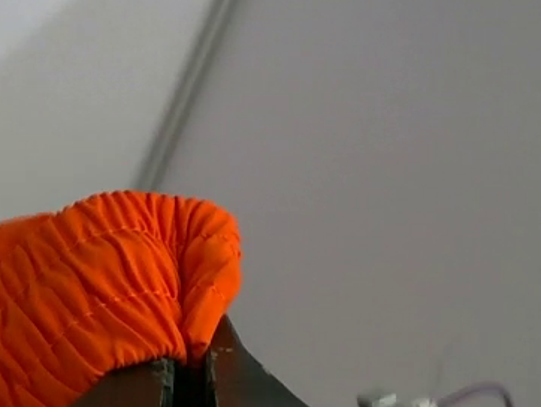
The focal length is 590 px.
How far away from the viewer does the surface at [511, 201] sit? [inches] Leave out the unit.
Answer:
30.6
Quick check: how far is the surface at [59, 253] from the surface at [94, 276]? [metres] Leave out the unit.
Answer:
0.010
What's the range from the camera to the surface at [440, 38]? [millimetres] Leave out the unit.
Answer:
805
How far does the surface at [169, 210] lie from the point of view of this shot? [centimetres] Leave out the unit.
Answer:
12.6
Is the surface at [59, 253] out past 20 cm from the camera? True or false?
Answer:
False
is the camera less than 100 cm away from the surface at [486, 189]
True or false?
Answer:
True
